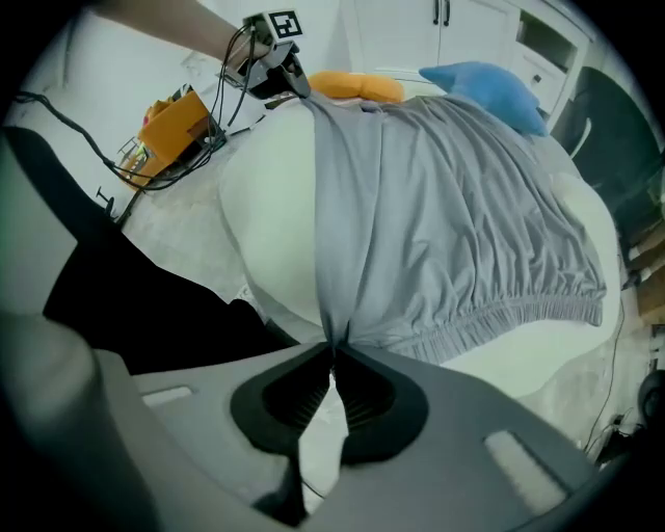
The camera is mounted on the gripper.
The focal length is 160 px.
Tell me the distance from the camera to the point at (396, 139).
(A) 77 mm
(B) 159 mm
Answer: B
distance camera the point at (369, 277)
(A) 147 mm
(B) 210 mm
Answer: A
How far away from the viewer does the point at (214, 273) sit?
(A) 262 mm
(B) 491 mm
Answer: B
